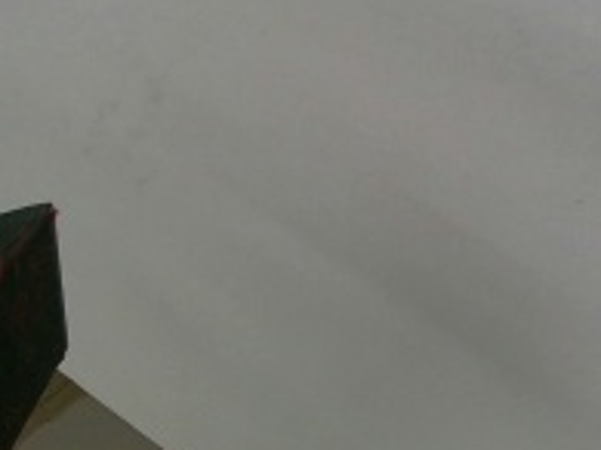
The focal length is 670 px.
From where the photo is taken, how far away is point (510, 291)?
0.201 metres

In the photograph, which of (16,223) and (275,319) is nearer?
(16,223)

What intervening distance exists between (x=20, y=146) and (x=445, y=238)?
0.143 metres

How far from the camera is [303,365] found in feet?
0.691

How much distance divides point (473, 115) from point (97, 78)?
4.76 inches

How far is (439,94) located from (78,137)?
117 mm

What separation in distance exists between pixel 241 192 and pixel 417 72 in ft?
0.215

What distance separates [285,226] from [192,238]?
0.030m

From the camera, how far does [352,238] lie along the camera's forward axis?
20.7 centimetres

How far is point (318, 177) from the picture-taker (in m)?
0.207

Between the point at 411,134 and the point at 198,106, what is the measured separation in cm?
6.8

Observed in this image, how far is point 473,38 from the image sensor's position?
19.9 centimetres

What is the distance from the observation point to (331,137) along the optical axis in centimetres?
20.6

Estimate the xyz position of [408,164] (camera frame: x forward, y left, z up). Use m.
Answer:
(0.203, -0.032, 0.018)

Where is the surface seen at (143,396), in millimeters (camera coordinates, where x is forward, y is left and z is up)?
(219, 51, -55)

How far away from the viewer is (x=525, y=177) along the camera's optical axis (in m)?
0.199

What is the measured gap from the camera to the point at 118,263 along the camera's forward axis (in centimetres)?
21.8

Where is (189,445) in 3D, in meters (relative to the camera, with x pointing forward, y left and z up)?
(0.217, 0.036, -0.071)

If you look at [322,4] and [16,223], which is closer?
[16,223]

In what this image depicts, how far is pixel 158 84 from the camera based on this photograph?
21.4 cm
